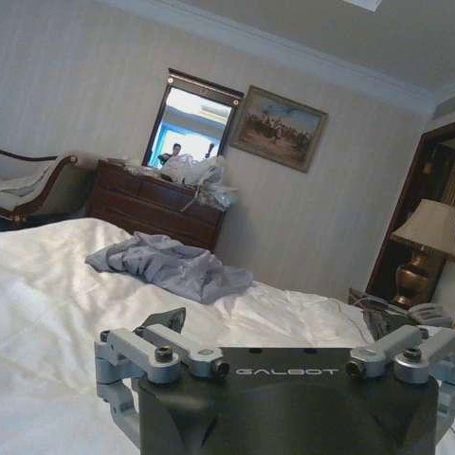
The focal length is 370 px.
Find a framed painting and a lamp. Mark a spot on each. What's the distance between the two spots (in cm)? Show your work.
Framed painting: pixel (278, 128), depth ≈ 365.0 cm
Lamp: pixel (427, 231), depth ≈ 232.5 cm
Difference in the image plane ≈ 132.8 cm
Depth difference = 365.0 - 232.5 = 132.5 cm
Distance = sqrt(difference in the image plane^2 + depth difference^2) = sqrt(132.8^2 + 132.5^2) = 187.6 cm
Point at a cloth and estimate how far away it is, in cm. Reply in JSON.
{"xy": [190, 272], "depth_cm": 124.5}
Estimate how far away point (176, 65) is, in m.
3.580
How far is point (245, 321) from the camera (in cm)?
112.2
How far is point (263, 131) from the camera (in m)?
3.650
